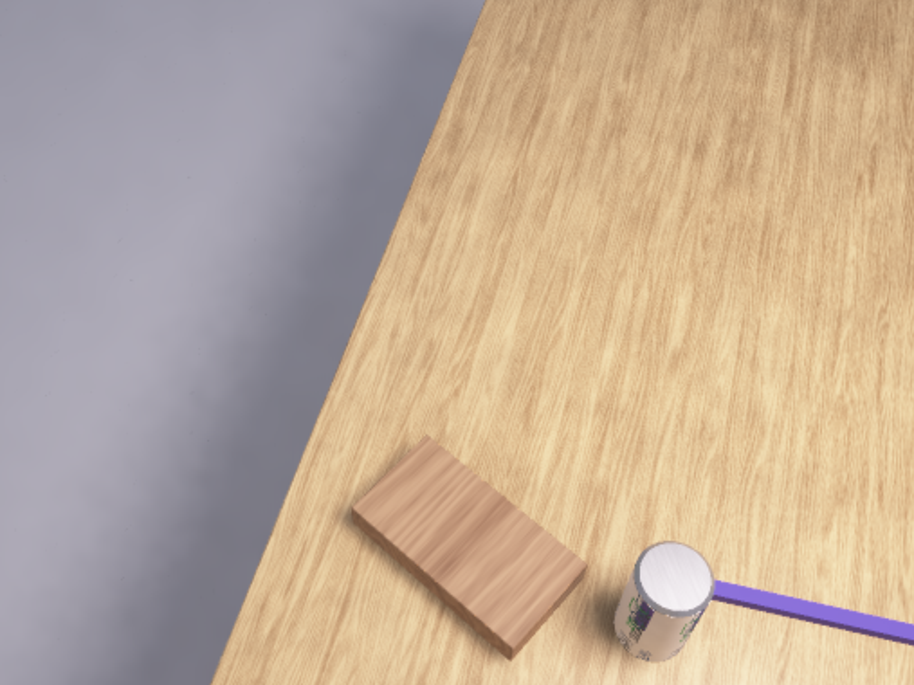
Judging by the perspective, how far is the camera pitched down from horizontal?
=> 57°
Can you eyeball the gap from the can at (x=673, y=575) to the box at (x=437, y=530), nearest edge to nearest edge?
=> 4.0 cm
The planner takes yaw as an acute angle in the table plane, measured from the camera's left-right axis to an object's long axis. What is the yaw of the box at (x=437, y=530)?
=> 41°
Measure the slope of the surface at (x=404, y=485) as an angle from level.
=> 0°
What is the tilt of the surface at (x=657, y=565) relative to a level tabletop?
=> 0°
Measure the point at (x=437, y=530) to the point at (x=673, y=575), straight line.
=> 22.5 cm
